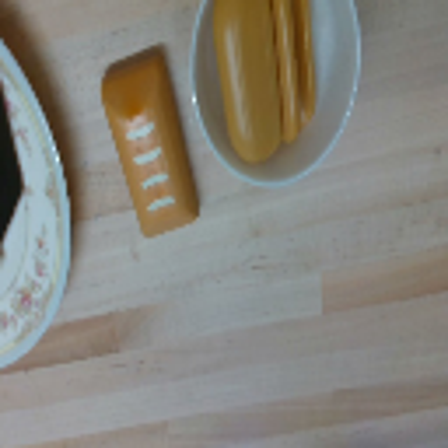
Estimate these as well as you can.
Suppose the lens faces south horizontally: is the yellow-orange rectangular block at 148,141 more to the west or east of the image centre?
east
To set a cup down right next to the yellow-orange rectangular block at 148,141, which side of the image should it go on, left or right?
left
